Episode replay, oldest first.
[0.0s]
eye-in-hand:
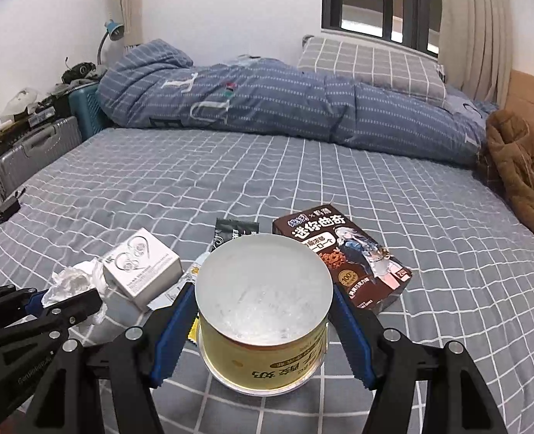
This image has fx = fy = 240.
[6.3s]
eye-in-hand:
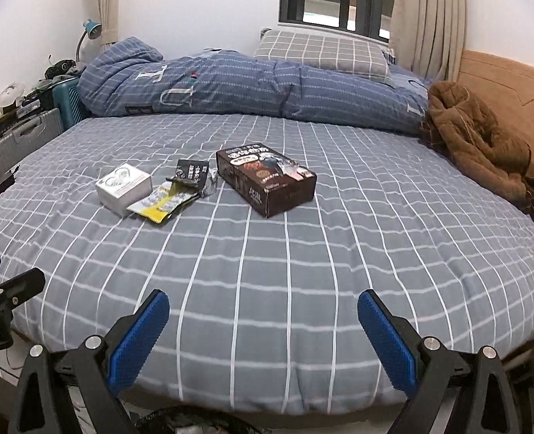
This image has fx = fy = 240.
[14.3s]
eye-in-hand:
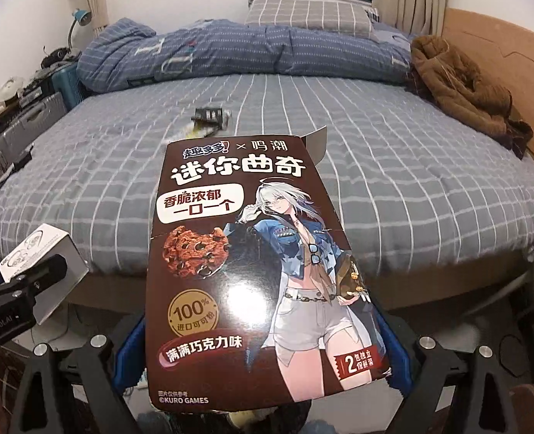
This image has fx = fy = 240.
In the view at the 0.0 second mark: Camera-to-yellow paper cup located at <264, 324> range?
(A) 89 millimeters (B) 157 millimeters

A

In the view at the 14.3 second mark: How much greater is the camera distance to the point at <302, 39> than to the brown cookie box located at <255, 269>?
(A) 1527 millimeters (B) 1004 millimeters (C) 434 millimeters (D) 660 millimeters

D

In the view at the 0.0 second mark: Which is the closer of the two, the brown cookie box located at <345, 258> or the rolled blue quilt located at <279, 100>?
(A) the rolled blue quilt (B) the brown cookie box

B

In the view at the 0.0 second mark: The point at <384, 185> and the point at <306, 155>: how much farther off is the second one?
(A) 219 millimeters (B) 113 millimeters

B

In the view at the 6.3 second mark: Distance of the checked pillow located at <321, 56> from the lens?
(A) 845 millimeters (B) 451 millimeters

A

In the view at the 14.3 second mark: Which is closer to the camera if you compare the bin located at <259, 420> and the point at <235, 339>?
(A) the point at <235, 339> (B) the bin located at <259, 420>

A

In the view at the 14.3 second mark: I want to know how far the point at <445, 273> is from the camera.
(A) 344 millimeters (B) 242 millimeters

A

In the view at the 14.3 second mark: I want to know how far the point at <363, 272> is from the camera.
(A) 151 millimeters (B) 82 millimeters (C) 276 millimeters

C

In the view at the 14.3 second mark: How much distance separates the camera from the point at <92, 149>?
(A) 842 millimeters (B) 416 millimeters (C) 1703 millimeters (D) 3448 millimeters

B

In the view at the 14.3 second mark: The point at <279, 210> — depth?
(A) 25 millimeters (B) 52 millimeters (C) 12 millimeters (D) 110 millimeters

D

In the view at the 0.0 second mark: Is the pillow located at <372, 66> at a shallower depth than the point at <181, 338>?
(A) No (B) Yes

A

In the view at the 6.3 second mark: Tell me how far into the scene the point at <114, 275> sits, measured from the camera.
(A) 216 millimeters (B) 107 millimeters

A

